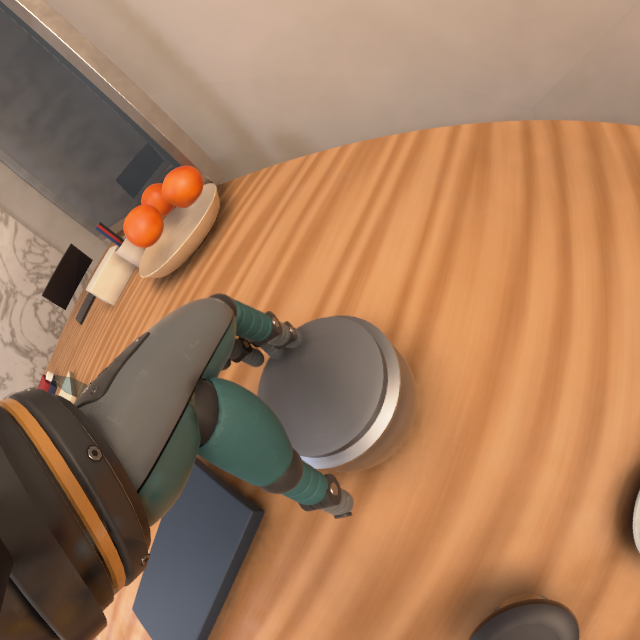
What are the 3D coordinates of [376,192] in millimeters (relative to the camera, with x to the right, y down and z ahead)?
(74, -167, 383)

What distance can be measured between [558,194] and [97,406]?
0.380 metres

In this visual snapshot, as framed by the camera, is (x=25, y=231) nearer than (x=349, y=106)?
No

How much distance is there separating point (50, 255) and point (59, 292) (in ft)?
4.133

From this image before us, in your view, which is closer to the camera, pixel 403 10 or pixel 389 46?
pixel 403 10

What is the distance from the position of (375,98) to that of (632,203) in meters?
0.466

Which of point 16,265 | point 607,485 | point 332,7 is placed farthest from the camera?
point 16,265

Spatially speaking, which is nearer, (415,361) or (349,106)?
(415,361)

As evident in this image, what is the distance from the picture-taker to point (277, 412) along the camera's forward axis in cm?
21.0

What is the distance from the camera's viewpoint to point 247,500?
0.819ft

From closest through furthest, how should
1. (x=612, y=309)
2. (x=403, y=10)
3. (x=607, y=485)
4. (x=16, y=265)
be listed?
(x=607, y=485), (x=612, y=309), (x=403, y=10), (x=16, y=265)

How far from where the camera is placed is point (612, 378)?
152 mm

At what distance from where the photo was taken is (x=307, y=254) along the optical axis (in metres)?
0.394

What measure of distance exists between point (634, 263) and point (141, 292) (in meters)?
0.884

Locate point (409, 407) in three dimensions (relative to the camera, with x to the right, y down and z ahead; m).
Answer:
(0.061, 0.060, 0.201)

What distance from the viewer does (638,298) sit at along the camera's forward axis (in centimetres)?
15.7

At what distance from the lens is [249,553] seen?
0.235m

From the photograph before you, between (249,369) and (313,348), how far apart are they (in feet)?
0.511

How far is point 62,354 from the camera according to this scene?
1032mm

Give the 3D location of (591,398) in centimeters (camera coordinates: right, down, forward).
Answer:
(19.2, 5.5, 15.7)

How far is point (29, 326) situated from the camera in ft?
5.453

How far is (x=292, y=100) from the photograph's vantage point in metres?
0.541

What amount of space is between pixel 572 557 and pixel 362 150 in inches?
22.03
